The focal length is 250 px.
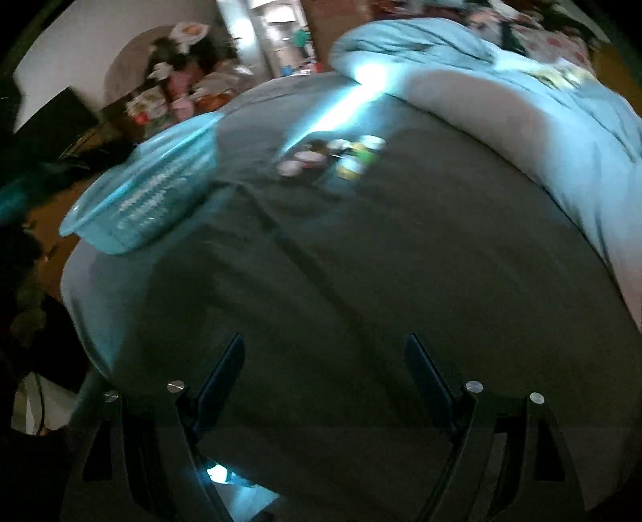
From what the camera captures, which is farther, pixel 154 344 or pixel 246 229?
pixel 246 229

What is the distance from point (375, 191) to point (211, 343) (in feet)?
0.806

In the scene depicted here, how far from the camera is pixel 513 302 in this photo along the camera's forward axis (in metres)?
0.167

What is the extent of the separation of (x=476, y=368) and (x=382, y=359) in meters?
0.075

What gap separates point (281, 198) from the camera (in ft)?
1.002

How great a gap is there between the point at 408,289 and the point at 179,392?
0.599ft

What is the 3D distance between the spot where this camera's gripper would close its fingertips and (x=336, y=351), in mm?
57

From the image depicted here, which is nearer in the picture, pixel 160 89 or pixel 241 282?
pixel 241 282

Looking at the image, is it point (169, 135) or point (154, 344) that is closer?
point (154, 344)

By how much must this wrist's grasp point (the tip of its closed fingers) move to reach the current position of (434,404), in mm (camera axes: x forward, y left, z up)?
(-55, -41, -13)

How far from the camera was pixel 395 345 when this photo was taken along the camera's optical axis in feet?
0.570

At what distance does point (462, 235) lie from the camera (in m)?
0.221

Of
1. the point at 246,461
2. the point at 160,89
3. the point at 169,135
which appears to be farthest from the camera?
the point at 160,89

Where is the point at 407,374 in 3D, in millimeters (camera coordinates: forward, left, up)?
(159, -63, -74)

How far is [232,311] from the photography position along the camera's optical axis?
0.712 feet

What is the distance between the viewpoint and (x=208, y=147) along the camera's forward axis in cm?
30.4

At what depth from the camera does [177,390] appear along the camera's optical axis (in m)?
0.067

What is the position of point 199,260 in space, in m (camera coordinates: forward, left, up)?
(0.264, 0.141, 0.013)

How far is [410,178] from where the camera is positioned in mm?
289

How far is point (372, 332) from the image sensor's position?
0.600 ft

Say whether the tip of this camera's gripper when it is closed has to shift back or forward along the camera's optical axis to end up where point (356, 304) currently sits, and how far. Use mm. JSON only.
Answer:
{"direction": "forward", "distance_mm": 70}

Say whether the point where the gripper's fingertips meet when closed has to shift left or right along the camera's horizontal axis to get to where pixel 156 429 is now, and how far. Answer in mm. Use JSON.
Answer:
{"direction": "left", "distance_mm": 48}

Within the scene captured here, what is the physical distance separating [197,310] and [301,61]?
499.3 cm

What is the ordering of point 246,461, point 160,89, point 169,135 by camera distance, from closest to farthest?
point 246,461
point 169,135
point 160,89

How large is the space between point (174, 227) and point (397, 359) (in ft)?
1.092

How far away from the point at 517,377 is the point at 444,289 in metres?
0.101

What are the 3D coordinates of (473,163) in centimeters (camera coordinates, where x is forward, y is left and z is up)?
(29.3, -23.1, 16.3)
